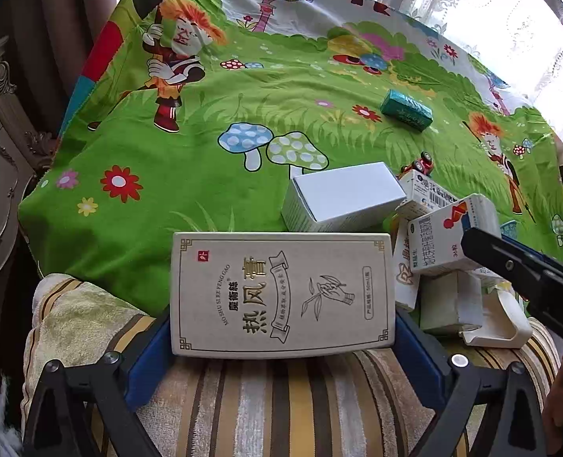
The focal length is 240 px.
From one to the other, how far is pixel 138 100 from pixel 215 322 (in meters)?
0.224

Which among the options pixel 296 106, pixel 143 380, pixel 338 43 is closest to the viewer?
pixel 143 380

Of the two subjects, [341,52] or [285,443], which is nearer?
[285,443]

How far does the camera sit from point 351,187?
0.159 m

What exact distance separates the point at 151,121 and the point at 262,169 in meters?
0.116

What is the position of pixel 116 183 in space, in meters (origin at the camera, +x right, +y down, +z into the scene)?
(-0.123, -0.034, 0.152)

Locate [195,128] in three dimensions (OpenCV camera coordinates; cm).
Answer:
(-8.2, -9.5, 20.8)

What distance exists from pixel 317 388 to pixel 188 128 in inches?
8.97

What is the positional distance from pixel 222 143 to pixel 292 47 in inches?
11.14

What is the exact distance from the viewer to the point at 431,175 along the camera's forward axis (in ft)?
0.811

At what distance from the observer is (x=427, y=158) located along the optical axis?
0.668 feet

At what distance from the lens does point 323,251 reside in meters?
0.099

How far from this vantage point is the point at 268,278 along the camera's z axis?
0.094m

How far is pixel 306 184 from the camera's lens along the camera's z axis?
0.153 metres

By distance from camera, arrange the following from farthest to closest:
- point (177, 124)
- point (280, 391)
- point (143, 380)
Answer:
point (177, 124) > point (280, 391) > point (143, 380)

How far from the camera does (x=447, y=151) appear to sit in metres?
0.283

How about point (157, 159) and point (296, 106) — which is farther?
point (296, 106)

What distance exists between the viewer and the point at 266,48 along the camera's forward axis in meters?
0.322

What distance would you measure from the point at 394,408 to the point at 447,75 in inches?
24.14

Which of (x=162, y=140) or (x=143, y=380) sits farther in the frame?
(x=162, y=140)

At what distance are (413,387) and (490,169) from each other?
1.384 feet

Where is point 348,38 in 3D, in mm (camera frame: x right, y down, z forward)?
(126, -368, 353)

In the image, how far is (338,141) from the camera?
0.239 meters
